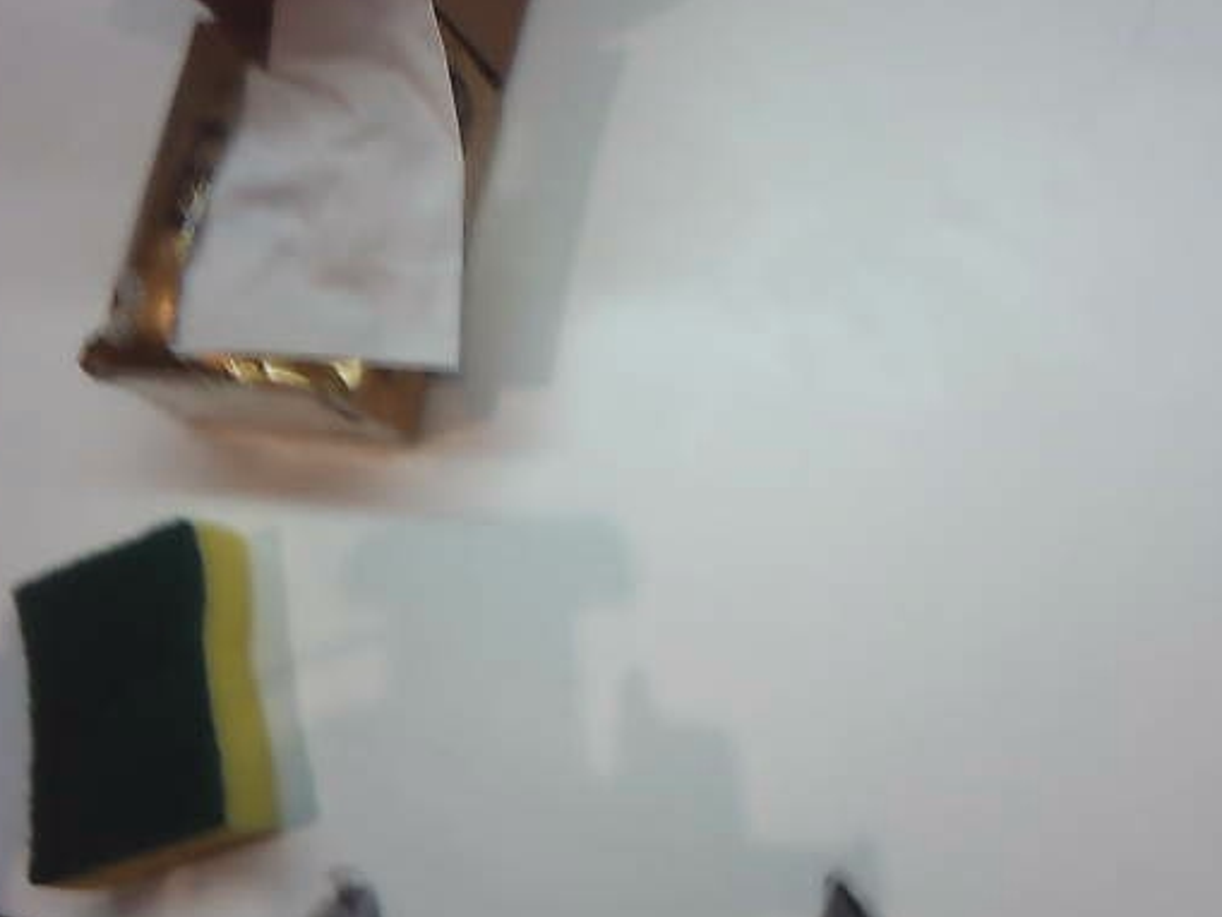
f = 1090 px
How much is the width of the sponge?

2.9 inches

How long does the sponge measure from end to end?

4.1 inches

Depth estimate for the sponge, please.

13.4 inches

